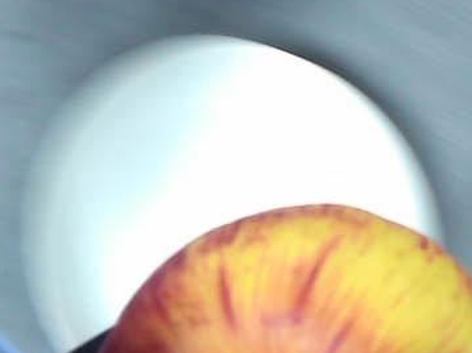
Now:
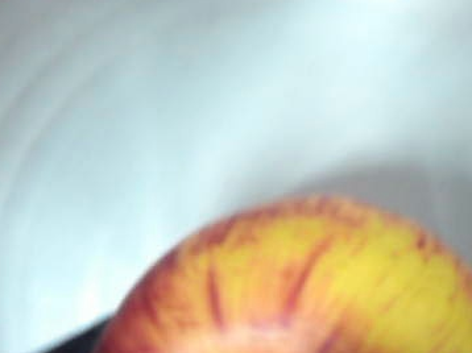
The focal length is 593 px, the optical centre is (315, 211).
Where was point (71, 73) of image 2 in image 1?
[122, 140]
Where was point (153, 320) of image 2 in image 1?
moved
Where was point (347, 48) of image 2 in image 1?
[237, 120]
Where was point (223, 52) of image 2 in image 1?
[185, 126]
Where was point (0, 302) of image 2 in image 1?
[94, 245]
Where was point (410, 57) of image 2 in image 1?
[264, 121]
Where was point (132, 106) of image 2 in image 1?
[148, 152]
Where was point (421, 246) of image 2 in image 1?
moved
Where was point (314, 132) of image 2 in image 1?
[226, 157]
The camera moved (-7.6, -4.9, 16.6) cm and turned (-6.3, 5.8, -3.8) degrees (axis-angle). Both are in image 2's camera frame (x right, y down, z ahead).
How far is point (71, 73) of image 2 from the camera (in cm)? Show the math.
Same point in image 1: (122, 140)
Lens distortion: small
With the camera's turn undone = (122, 140) rotated by (6.3, -5.8, 3.8) degrees = (56, 53)
Shift in y = 53 - 73 = -20 px
Pixels from centre = 53 - 211 = -158 px
Depth = (focal length × move down - pixels from centre × move ahead) / shift = (593 × (-4.9) - (-158) × 16.6) / (-20) = (-2905.7 - (-2622.8)) / (-20) = -282.9 / (-20) = 14.1 cm
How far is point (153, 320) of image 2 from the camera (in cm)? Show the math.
Same point in image 1: it moved, so can't triangulate
Estimated depth ≈ 8.1 cm
